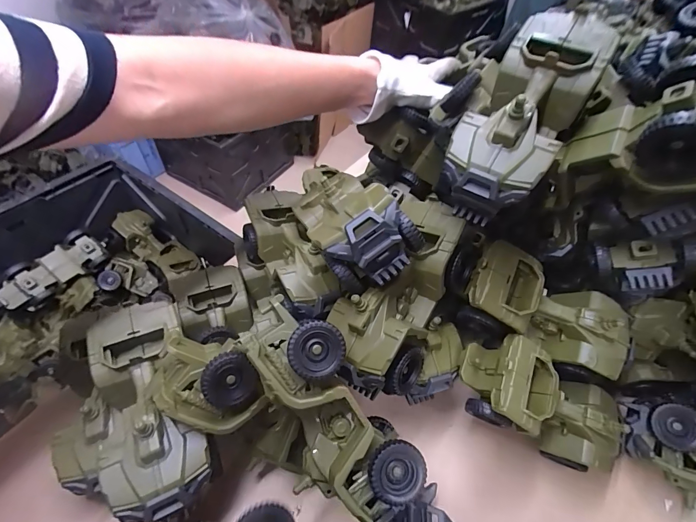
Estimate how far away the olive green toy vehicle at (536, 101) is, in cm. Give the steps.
Edge pixels: (579, 14), (458, 216)
Physical span ≈ 20.2 cm
Span in pixels = √((579 - 458)² + (216 - 14)²) = 235 px
Focal length ≈ 360 px
Depth = focal length · physical span / span in pixels = 360 · 20.2 / 235 = 30.9 cm
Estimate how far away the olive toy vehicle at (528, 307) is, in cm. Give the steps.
Edge pixels: (475, 271), (628, 354)
Physical span ≈ 17.9 cm
Span in pixels = √((628 - 475)² + (354 - 271)²) = 174 px
Depth = focal length · physical span / span in pixels = 360 · 17.9 / 174 = 37.0 cm
